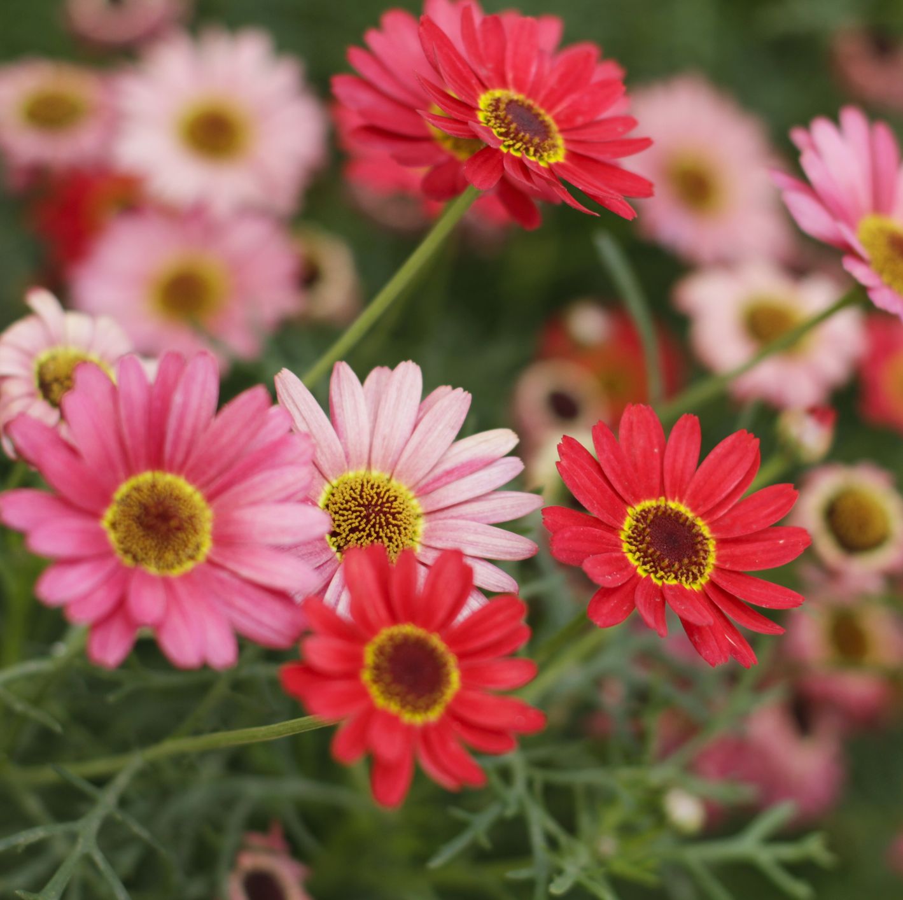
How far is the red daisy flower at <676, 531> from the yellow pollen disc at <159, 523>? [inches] about 2.7 in
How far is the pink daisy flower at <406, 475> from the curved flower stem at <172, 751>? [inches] about 2.0 in
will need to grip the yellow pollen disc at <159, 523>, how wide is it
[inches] about 0.5 in
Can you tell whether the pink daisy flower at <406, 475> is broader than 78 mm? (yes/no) no
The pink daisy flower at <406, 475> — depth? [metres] about 0.200 m
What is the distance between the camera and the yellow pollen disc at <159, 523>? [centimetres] about 18.3 cm
